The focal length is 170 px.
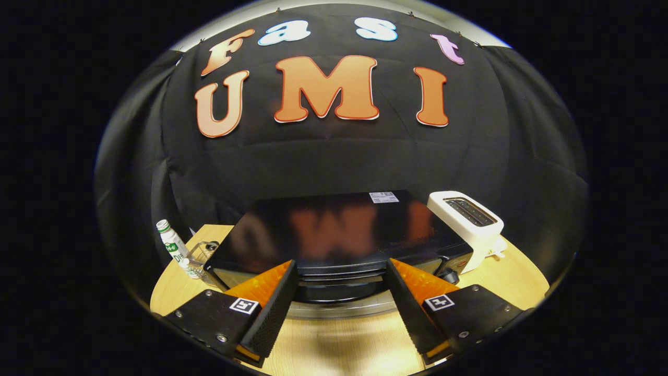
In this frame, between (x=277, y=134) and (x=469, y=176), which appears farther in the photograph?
(x=469, y=176)

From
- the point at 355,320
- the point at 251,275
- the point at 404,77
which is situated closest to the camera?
the point at 251,275

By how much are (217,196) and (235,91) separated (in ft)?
1.63

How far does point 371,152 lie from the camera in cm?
53.9

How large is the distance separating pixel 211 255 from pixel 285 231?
0.348 ft

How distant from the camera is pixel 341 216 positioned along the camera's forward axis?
9.24 inches

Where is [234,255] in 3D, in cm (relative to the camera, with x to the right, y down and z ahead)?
(-11.9, 7.9, 15.7)

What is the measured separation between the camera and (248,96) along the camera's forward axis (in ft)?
1.40

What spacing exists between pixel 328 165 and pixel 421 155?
33.7cm

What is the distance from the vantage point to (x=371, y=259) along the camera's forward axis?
0.15m

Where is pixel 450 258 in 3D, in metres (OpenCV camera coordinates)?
(0.117, 0.076, 0.141)

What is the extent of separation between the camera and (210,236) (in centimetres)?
43.3

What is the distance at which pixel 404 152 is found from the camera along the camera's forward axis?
21.54 inches

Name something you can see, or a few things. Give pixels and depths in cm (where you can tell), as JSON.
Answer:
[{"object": "green label", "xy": [171, 246]}, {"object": "white slot toaster", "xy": [469, 225], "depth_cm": 24.0}, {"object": "black toaster oven", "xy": [334, 230], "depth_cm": 20.5}, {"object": "wire basket", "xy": [203, 259]}, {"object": "door handle", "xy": [339, 278], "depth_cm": 13.7}, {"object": "wooden table", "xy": [334, 340]}]

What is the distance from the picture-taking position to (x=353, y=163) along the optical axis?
0.55 metres

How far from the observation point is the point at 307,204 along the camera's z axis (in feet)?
0.89

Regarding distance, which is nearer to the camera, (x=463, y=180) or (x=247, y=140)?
(x=247, y=140)

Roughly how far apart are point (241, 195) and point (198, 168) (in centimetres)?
26.9
